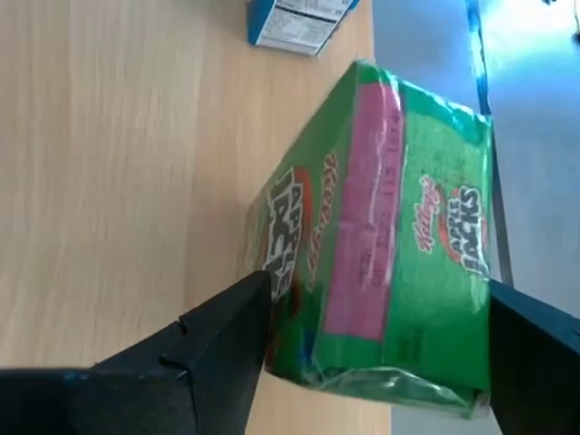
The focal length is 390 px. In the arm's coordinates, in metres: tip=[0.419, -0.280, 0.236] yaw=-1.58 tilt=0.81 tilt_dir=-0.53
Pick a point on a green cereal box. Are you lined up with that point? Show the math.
Green cereal box: pixel (382, 284)
Spot straight below the gripper: (367, 284)
Offset right in the image ~ -0.015 m (as if seen from straight overhead; perspective puts the point's pixel right of the landing spot)
Offset up in the image ~ -0.005 m
Image right, in the arm's axes = (cos(yaw), sin(yaw)) = (cos(-1.58), sin(-1.58)) = (-0.009, -1.000)
Image up, in the arm's axes = (-sin(yaw), cos(yaw)) = (1.000, -0.009)
Move = offset right * image right + offset up * image up = -0.015 * (-0.009, -1.000) + (-0.005) * (1.000, -0.009) = (-0.005, 0.015) m
Target = tip + move = (0.419, -0.280) + (-0.005, 0.015) = (0.414, -0.265) m
Length of the move = sqrt((-0.005)**2 + 0.015**2) = 0.016 m
Lined up (within 0.02 m)? 0.016 < 0.02, so yes
